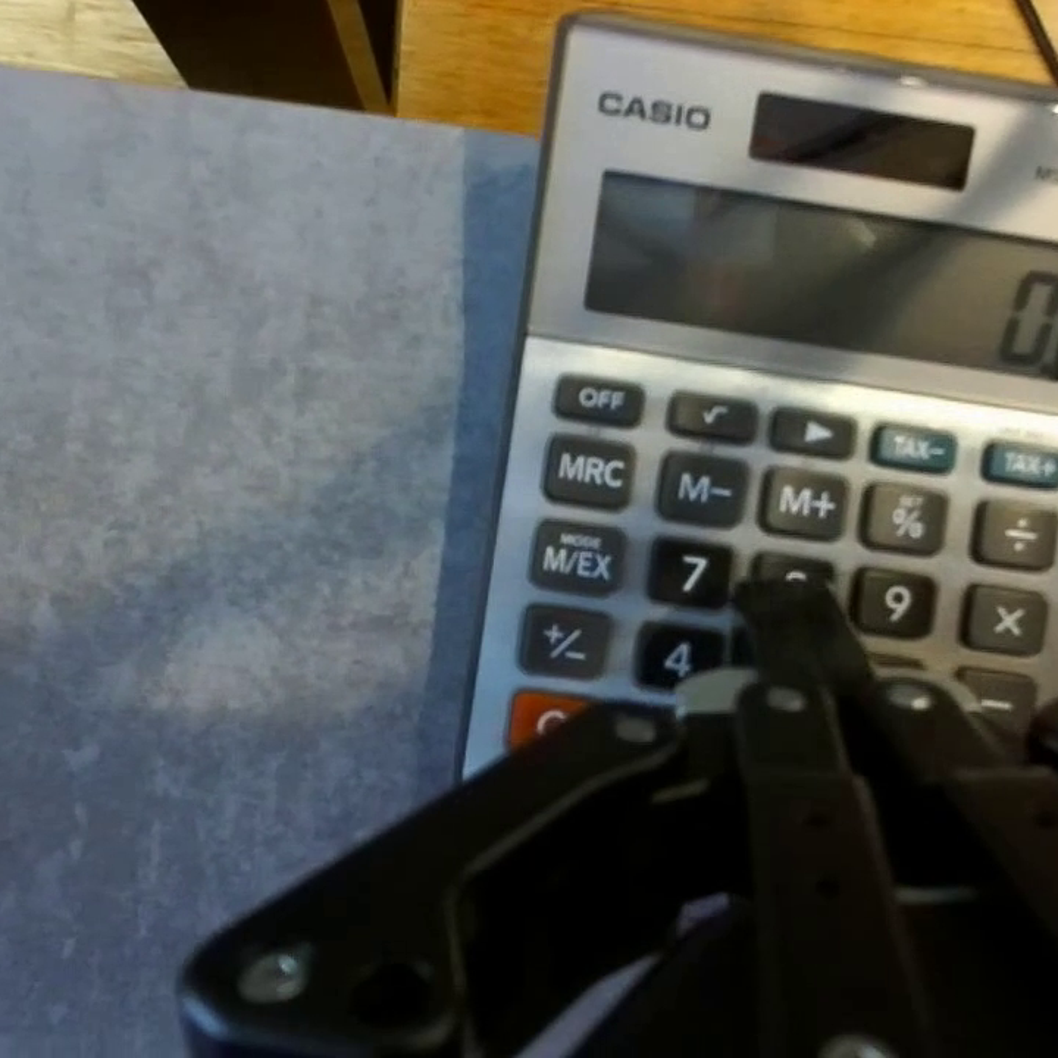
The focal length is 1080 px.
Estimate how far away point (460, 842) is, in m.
0.101
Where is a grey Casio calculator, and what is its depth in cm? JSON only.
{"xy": [847, 252], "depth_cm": 17.8}
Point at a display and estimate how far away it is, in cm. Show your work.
Location: (716, 259)
Opposite edges: (825, 345), (845, 210)
Span in pixels = sqrt((845 - 825)^2 + (345 - 210)^2) = 136 px
Real span: about 2.2 cm
Depth = focal length * real span / span in pixels = 1080 * 2.2 / 136 = 17.5 cm
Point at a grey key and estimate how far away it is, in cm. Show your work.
Location: (1002, 626)
Opposite edges: (964, 615), (1046, 626)
Span in pixels = sqrt((1046 - 964)^2 + (626 - 615)^2) = 83 px
Real span: about 1.4 cm
Depth = focal length * real span / span in pixels = 1080 * 1.4 / 83 = 18.2 cm
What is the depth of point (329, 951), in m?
0.087
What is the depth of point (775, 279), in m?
0.179
